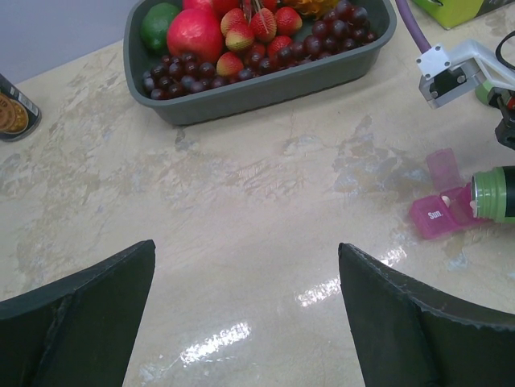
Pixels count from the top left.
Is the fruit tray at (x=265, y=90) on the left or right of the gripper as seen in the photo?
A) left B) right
B
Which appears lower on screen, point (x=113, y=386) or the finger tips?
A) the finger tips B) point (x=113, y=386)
B
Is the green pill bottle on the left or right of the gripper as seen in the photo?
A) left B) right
B
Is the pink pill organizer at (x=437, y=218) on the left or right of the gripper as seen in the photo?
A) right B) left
A
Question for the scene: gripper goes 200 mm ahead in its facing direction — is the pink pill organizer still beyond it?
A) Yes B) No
B
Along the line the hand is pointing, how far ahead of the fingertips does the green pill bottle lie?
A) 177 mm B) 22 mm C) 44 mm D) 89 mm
D
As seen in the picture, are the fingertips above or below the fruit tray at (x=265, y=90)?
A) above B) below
B
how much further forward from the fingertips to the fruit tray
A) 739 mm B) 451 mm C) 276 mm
C
